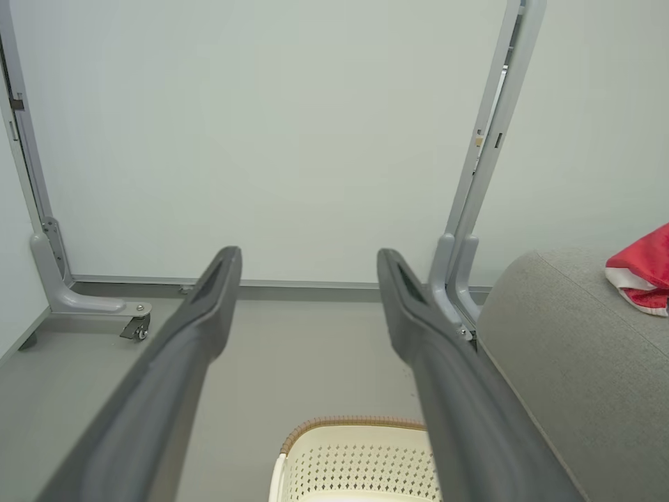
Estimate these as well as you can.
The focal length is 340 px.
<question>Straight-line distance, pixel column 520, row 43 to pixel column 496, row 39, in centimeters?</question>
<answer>5.8</answer>
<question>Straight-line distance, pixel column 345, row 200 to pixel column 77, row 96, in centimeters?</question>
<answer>60.3</answer>
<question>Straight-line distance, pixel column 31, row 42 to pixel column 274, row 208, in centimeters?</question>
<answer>56.8</answer>
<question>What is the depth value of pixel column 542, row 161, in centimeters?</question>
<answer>85.4</answer>
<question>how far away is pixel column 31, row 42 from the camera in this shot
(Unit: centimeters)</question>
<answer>54.1</answer>
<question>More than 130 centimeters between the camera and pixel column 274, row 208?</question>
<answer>nope</answer>
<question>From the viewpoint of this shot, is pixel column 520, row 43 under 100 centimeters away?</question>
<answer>yep</answer>
